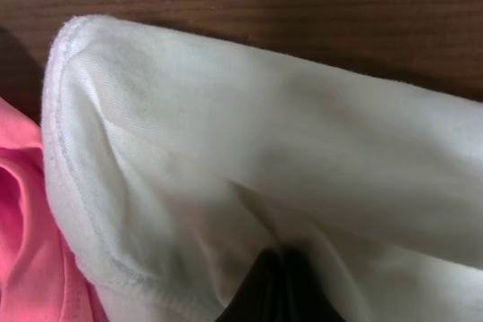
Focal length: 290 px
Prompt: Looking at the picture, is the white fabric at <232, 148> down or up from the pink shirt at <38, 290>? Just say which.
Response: up

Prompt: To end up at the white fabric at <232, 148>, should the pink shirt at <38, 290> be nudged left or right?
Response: right

